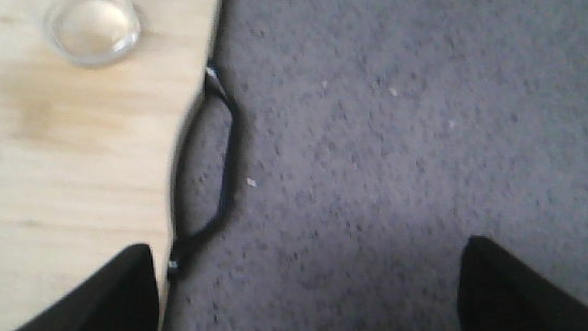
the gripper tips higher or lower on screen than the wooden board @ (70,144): lower
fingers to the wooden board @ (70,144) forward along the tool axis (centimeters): 12
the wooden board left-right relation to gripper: left
